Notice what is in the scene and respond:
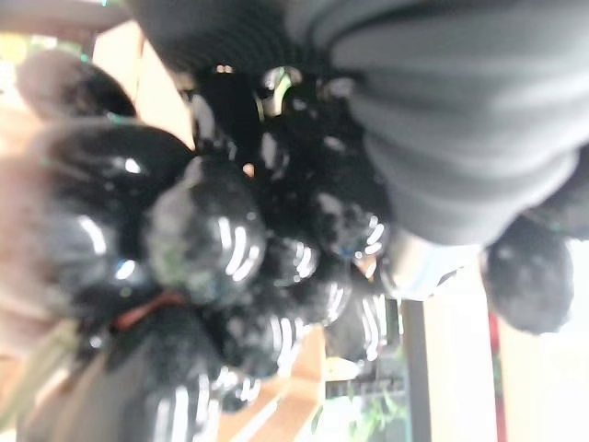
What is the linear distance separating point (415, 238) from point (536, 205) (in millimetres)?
36

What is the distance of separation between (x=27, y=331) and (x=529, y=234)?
0.132 m

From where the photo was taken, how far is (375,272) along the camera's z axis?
9.1cm

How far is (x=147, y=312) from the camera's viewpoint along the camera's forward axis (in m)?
0.060

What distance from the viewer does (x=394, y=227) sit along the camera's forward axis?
0.072 m

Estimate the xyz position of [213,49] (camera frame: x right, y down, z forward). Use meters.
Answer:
(-0.020, -0.043, 0.067)

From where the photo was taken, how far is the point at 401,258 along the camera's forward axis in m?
0.078

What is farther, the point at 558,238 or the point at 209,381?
the point at 558,238

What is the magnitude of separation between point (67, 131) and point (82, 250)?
0.97 inches

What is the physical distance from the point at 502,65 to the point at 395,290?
0.064 meters

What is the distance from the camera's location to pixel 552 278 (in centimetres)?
8.4

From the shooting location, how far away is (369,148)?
0.062 meters

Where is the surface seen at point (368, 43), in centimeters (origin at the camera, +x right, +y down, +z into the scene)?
(1.1, -3.2, 4.7)

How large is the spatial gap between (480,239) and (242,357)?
59 millimetres

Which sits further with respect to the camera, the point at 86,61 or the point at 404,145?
the point at 86,61

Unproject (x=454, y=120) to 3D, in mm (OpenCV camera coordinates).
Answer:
(25, -19, 47)

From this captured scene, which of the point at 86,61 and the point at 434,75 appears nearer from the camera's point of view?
the point at 434,75

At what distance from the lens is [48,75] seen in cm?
7.4

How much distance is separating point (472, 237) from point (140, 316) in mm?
73

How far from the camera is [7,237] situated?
2.08 inches

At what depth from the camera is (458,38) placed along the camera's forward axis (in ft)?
0.130
